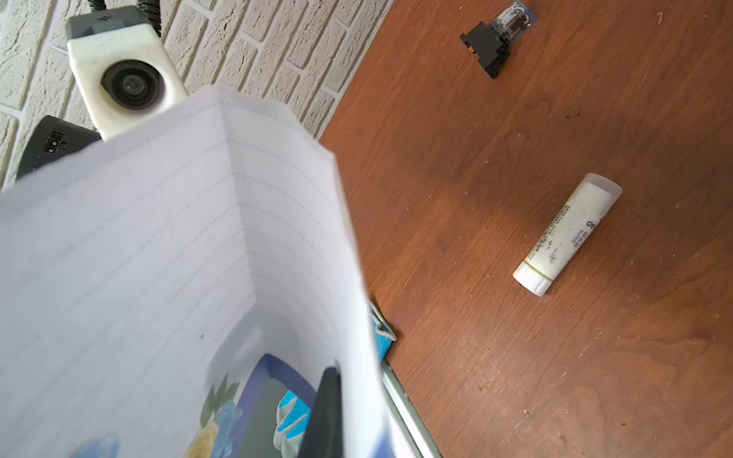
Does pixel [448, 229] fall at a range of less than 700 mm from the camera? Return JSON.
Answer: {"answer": true}
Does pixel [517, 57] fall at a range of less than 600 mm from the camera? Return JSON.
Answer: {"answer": true}
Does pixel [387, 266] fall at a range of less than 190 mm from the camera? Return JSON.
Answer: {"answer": false}
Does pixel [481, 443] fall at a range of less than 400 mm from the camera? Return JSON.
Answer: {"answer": true}
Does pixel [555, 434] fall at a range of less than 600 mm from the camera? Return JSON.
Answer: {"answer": true}
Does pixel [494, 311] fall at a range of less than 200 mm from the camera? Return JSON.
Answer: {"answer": false}
